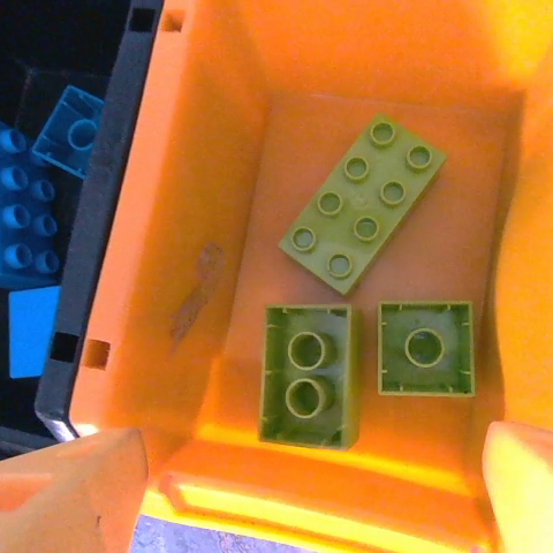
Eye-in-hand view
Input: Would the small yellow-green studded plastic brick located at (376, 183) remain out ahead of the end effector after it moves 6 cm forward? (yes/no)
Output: Yes
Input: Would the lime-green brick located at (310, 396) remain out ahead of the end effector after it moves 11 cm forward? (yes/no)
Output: No
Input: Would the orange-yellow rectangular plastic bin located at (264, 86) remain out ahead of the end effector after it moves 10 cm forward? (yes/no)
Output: Yes
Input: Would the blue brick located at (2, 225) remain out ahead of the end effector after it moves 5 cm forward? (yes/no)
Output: Yes
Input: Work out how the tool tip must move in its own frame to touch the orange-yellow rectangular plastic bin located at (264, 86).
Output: You'd move 1.9 cm to the left, 6.4 cm up and 12.4 cm forward.
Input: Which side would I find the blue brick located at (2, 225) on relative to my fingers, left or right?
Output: Left for the blue brick located at (2, 225).
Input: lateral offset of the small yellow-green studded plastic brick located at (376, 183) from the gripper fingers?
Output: 2.3 cm to the right or so.
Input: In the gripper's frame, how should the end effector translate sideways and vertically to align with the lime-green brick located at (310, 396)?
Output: The alignment correction needed for the lime-green brick located at (310, 396) in the gripper's frame is 0.1 cm to the left and 3.3 cm down.
